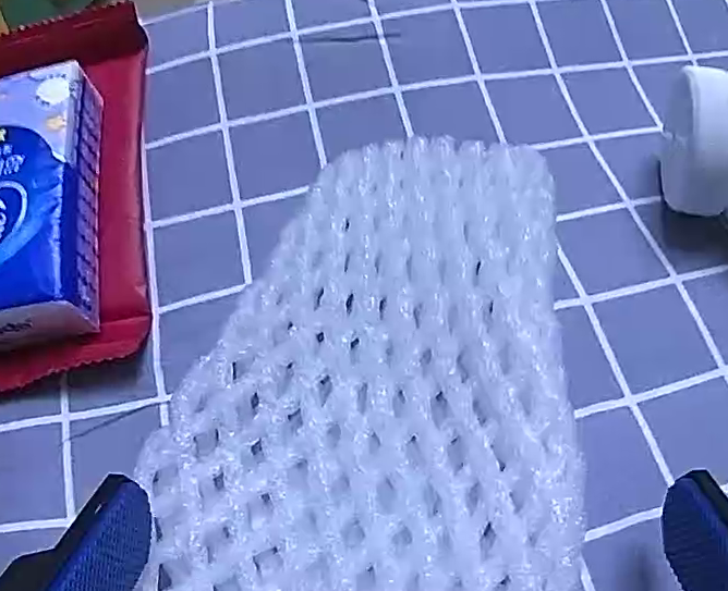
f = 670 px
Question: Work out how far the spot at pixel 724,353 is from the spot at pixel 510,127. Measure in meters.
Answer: 0.09 m.

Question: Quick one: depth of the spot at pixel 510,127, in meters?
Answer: 0.18 m.

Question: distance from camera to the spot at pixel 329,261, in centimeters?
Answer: 14 cm.

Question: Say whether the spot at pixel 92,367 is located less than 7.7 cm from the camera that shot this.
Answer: Nope.

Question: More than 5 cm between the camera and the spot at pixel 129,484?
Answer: Yep.

